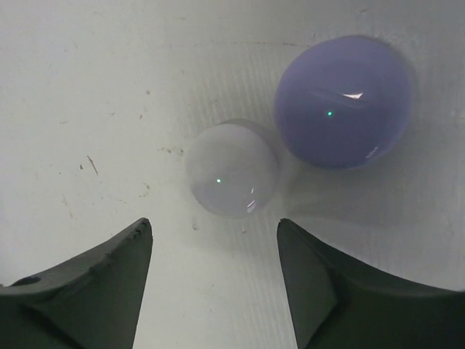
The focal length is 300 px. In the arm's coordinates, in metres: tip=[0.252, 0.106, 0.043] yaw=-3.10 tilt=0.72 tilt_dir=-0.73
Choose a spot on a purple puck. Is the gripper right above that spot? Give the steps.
Purple puck: at (343, 104)
Spot straight below the gripper: (241, 203)
Offset right in the image ~ 0.051 m
Offset up in the image ~ 0.060 m
Image right, in the arm's axes = (cos(yaw), sin(yaw)) = (cos(-3.10), sin(-3.10)) = (-0.999, -0.042)
Image up, in the arm's axes = (-sin(yaw), cos(yaw)) = (0.042, -0.999)
Move = offset right * image right + offset up * image up = 0.051 * (-0.999, -0.042) + 0.060 * (0.042, -0.999) = (-0.048, -0.062) m
Goal = tip + move = (0.252, 0.106) + (-0.048, -0.062) = (0.204, 0.044) m
Distance to move = sqrt((-0.048)**2 + (-0.062)**2) = 0.078 m
Lined up (within 0.02 m)? 0.078 >= 0.02, so no
